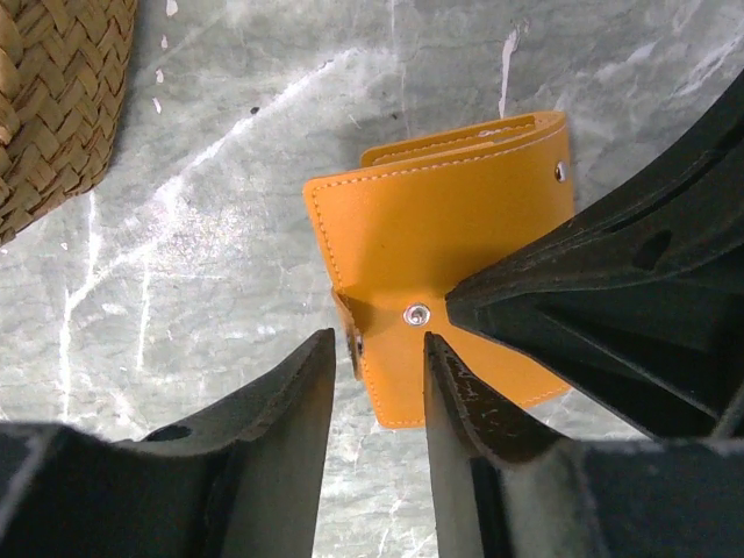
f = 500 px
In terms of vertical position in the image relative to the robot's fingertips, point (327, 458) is further down.
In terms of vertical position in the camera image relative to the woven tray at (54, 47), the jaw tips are further down.
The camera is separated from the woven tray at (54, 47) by 11.1 cm.
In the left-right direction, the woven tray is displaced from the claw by 7.2 cm left.
